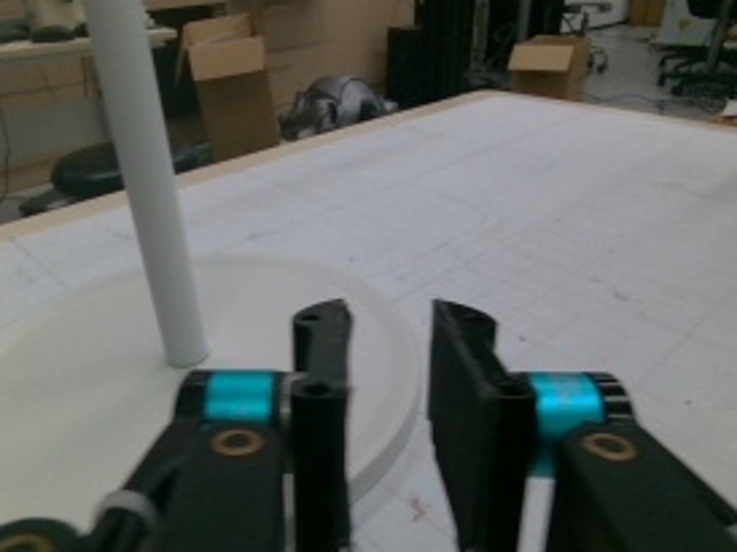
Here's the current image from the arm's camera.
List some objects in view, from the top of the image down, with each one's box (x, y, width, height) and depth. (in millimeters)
- cardboard box: [183, 13, 97, 149], 2099 mm
- cardboard box: [508, 35, 81, 67], 2829 mm

